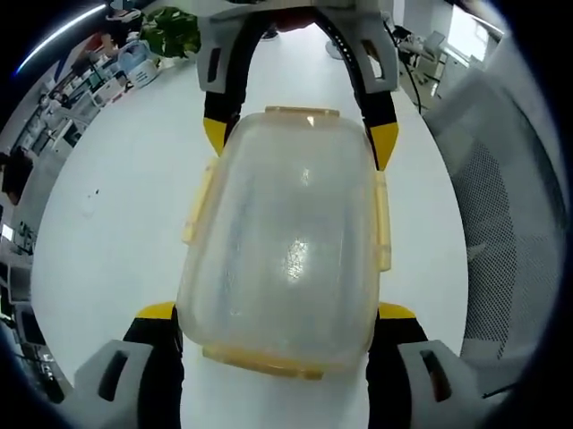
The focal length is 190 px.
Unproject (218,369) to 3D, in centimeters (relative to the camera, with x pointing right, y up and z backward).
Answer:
(-6.0, -13.9, -12.3)

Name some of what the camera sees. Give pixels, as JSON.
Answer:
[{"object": "clear container", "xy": [285, 241]}]

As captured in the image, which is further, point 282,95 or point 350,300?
point 282,95

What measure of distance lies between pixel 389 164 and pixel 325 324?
0.196 meters

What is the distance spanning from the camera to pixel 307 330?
79mm

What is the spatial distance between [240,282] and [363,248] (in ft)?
0.218

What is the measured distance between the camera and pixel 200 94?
30.2 cm

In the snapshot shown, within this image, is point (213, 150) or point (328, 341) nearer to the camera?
point (328, 341)

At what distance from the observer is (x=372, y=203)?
0.332 ft

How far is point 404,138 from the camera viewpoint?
215 millimetres

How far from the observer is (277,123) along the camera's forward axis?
0.126 m

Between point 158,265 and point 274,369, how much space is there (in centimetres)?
16.3

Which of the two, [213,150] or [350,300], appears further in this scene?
[213,150]

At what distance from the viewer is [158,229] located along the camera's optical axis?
0.606ft

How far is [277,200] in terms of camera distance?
10.7 cm

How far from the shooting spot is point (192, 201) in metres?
0.195

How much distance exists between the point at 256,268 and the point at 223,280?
0.019 m

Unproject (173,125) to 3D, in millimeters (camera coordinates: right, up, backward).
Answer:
(-194, 162, -265)
